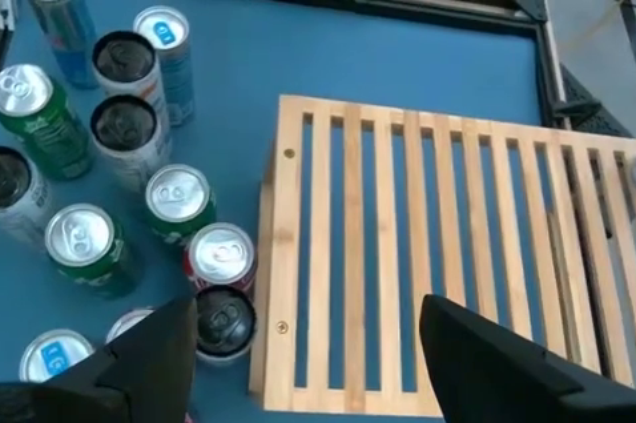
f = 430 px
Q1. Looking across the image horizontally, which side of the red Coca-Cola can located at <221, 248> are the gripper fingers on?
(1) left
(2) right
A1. 2

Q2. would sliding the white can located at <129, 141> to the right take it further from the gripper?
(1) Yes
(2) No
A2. 2

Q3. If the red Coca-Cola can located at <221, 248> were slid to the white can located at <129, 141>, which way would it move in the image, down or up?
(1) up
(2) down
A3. 1

